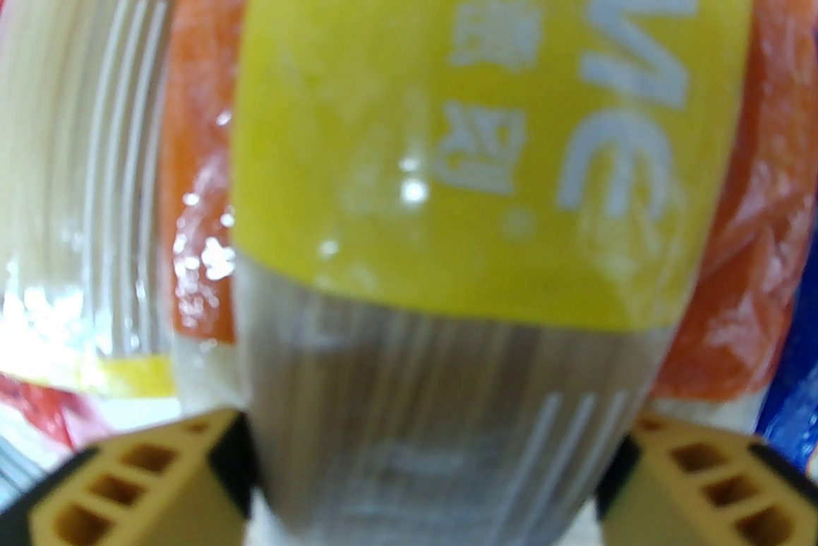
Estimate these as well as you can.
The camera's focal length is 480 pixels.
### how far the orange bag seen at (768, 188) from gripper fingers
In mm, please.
The separation between the fingertips and the orange bag measures 86mm.

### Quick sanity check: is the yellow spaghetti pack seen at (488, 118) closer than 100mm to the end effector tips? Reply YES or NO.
YES

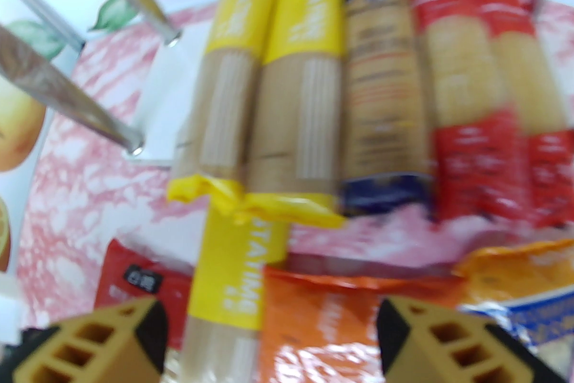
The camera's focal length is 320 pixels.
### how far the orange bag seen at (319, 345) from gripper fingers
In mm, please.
The separation between the fingertips and the orange bag seen at (319, 345) measures 169mm.

